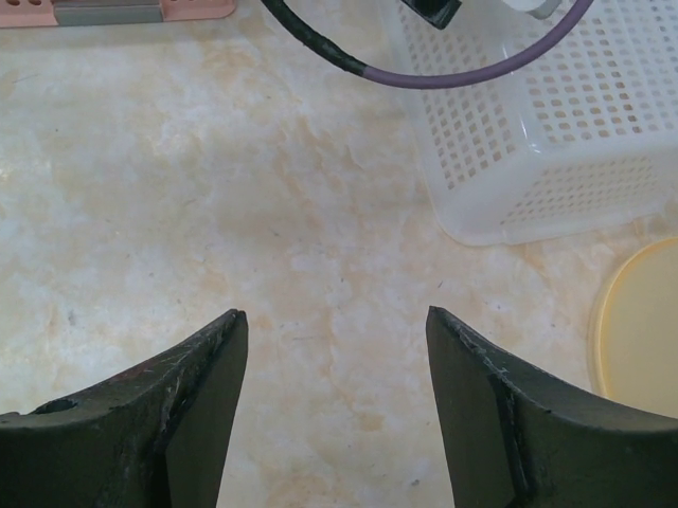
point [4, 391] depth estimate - 31 cm
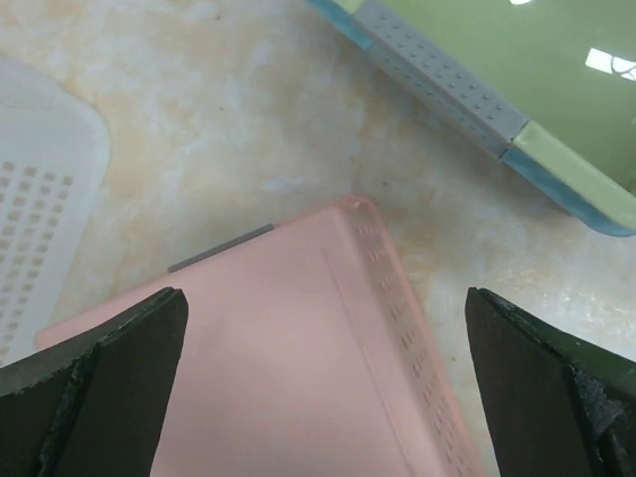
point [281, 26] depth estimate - 33 cm
